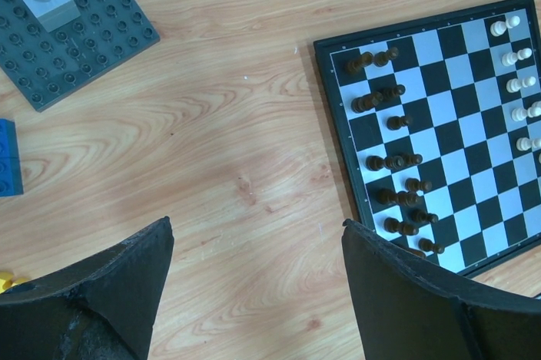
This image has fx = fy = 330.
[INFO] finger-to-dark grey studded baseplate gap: 10.1 in.
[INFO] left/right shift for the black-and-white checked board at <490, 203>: Right by 11.3 in.
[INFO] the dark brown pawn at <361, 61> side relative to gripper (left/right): Right.
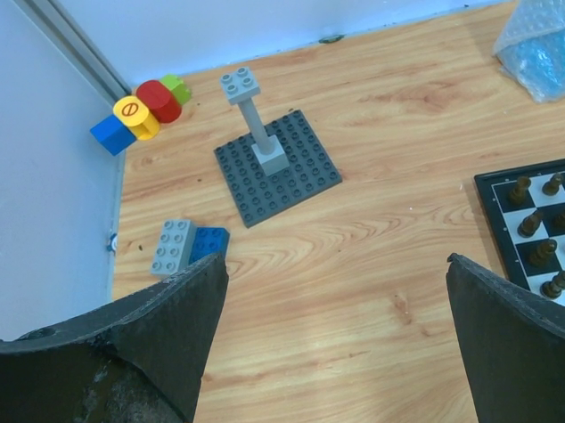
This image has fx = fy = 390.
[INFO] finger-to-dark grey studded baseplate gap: 13.1 in.
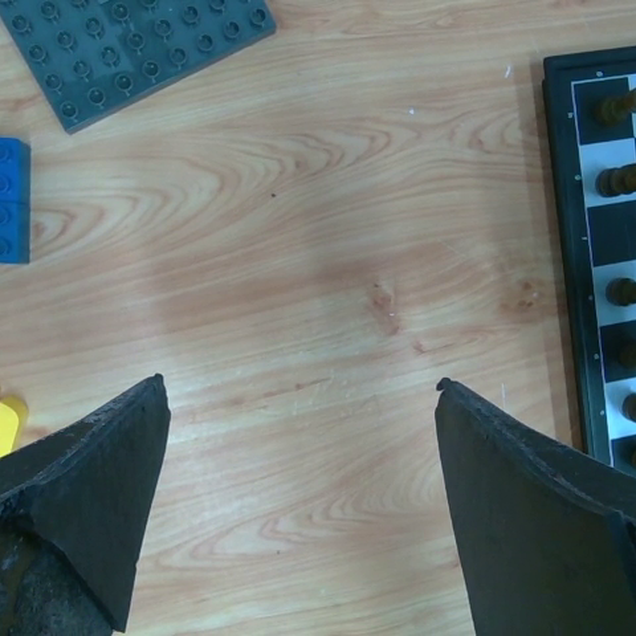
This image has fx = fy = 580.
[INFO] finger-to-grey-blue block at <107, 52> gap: 9.6 in.
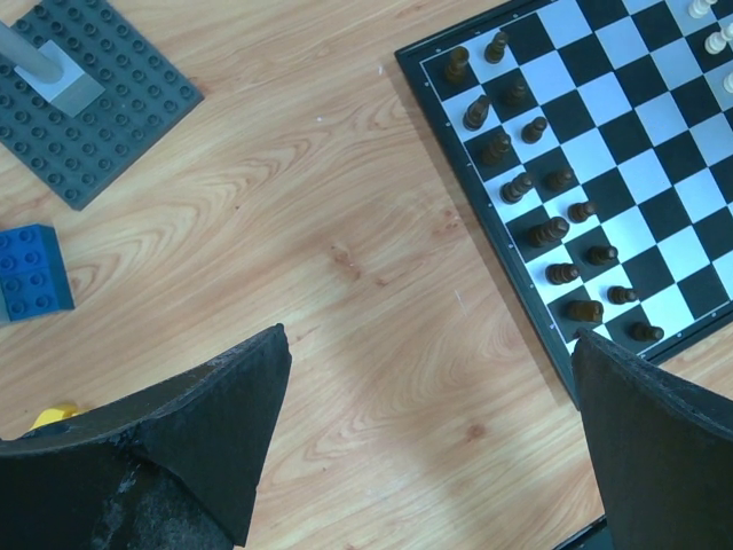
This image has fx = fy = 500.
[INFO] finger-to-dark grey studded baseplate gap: 14.1 in.
